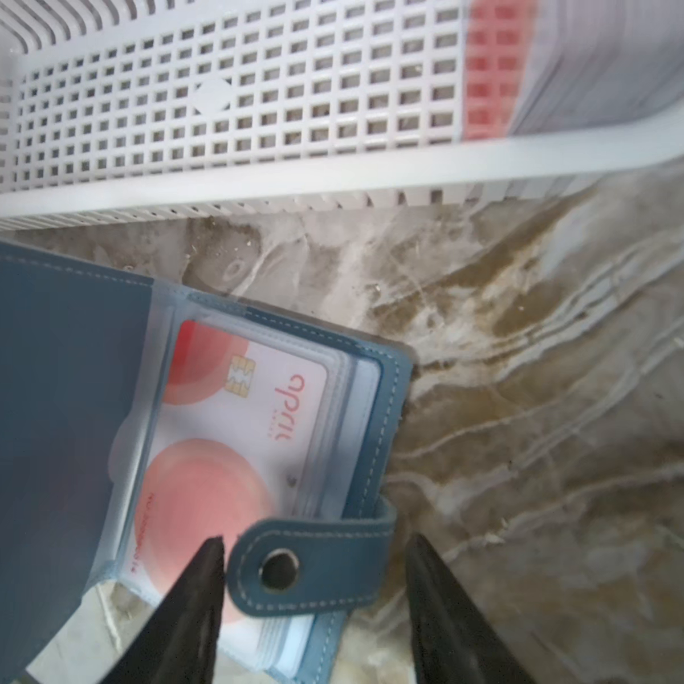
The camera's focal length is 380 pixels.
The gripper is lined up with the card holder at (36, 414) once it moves 65 mm left and 32 mm up.
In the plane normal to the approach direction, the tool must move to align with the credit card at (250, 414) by 19 mm left and 13 mm up.
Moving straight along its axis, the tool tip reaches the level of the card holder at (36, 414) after 13 mm.
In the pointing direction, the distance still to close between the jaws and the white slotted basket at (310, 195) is 28 mm.
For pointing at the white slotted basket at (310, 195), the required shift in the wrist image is up.
